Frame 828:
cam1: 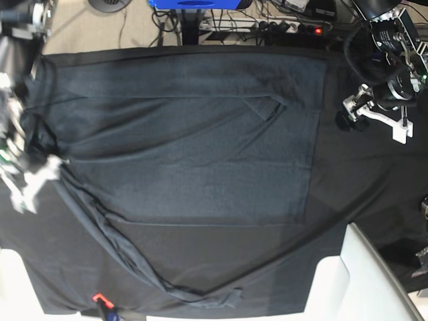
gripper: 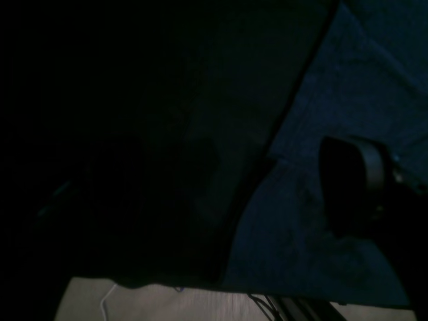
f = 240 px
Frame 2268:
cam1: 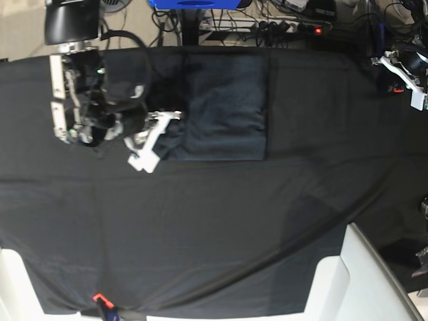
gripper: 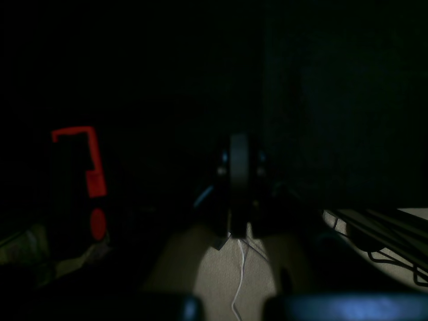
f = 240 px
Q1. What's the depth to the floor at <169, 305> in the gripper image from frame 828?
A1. 39 inches.

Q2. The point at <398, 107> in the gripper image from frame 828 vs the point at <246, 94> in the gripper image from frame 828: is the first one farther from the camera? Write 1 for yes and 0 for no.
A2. 1

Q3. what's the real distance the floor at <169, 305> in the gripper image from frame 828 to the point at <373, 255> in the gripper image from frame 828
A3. 38 inches.

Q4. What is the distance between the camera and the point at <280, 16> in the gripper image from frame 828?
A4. 7 inches.

